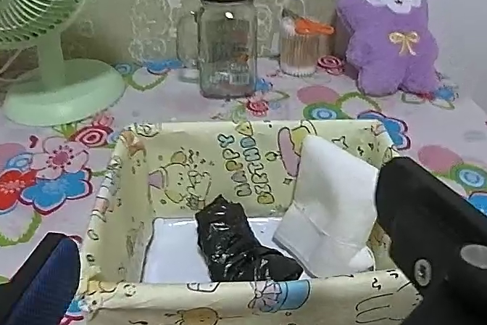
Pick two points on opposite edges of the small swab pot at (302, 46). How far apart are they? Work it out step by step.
Real size ~ 7.0 cm
Edges: (279, 41), (325, 54)
Apparent size = sqrt((325 - 279)**2 + (54 - 41)**2) = 48 px
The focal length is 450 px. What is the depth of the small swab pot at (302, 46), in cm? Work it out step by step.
Distance from the camera = focal length * real size / apparent size = 450 * 7.0 / 48 = 65.6 cm
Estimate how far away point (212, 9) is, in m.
0.52
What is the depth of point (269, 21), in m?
0.68
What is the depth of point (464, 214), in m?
0.08
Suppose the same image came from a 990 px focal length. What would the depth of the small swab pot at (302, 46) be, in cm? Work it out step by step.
Distance from the camera = focal length * real size / apparent size = 990 * 7.0 / 48 = 144.4 cm
